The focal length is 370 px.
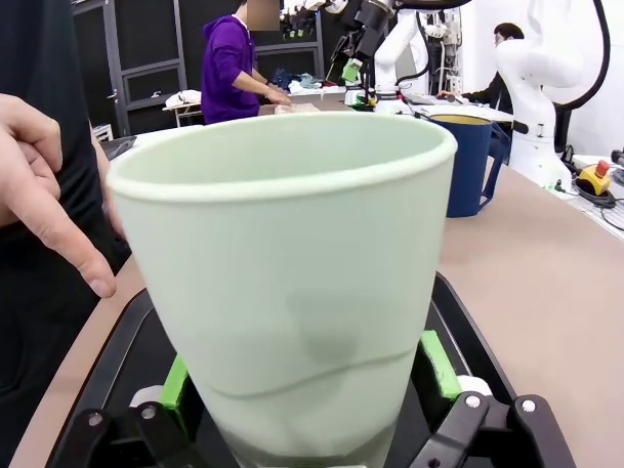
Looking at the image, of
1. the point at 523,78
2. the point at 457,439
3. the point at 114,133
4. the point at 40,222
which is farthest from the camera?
the point at 114,133

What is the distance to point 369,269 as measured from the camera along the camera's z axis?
6.6cm

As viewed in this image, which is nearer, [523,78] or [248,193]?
[248,193]

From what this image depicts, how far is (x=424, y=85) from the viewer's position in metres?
3.01

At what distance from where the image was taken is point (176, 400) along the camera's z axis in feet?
0.31

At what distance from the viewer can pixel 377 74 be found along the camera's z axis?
5.673 ft

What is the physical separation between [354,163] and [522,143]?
0.83 metres

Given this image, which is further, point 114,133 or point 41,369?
point 114,133

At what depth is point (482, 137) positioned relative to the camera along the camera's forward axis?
0.38 meters

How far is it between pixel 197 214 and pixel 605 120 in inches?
128.97

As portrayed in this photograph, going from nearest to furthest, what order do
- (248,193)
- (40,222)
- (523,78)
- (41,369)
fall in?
1. (248,193)
2. (40,222)
3. (41,369)
4. (523,78)

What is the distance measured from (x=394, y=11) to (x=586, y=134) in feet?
9.31

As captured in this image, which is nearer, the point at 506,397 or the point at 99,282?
the point at 506,397

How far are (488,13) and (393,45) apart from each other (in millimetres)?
2403

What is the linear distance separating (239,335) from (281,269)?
0.02m

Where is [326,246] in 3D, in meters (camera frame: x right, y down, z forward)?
(0.002, 0.002, 0.060)

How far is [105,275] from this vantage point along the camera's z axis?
204 millimetres

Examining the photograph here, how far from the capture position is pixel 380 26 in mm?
582

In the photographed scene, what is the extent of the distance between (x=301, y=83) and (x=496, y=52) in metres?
3.04

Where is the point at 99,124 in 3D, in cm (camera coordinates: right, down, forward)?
(-270.1, -141.3, 406.5)

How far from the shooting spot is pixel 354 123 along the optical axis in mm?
117

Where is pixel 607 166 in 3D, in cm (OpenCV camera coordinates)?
(80.0, -18.8, 76.8)

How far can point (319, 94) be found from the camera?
328.6cm
